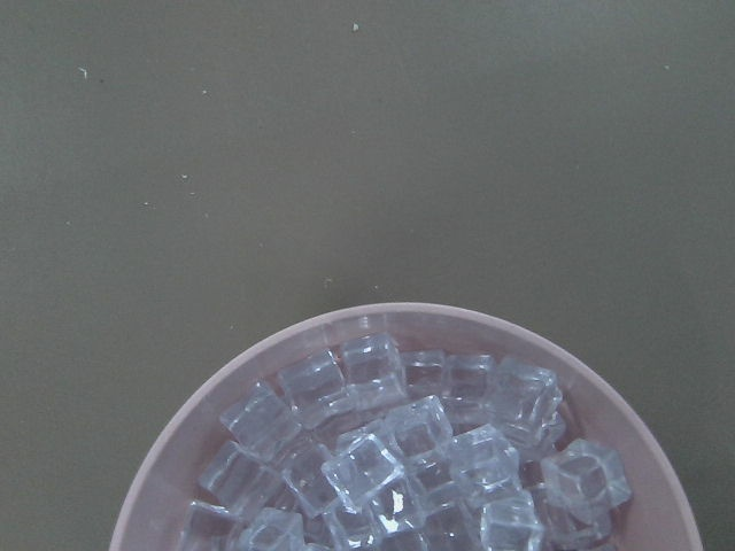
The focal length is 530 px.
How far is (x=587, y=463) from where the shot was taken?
0.199m

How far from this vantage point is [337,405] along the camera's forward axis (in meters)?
0.221

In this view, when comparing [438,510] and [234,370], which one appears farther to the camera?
[438,510]

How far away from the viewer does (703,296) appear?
282mm

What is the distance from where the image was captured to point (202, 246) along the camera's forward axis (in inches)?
11.19

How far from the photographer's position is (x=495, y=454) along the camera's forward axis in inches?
8.29

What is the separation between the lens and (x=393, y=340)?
220 mm

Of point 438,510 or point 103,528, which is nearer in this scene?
point 438,510

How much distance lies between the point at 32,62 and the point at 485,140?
25.5cm

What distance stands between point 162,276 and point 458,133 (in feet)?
0.579

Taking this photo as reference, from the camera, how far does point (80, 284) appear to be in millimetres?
282

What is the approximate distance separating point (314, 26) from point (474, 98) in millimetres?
98

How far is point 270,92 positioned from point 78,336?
0.165 meters

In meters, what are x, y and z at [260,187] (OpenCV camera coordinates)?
(-0.058, -0.049, 0.288)

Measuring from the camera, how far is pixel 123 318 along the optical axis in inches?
11.00

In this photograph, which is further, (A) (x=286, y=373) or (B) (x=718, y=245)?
(B) (x=718, y=245)

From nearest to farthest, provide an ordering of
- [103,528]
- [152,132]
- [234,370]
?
[234,370]
[103,528]
[152,132]

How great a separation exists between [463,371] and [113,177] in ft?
0.692

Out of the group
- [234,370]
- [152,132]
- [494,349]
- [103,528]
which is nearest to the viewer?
[234,370]

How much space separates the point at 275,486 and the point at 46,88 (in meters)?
0.247

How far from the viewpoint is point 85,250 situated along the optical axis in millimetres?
284

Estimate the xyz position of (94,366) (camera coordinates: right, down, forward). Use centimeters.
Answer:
(-14.1, 4.6, 27.6)

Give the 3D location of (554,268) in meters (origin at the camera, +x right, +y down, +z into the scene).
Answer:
(0.099, -0.006, 0.284)
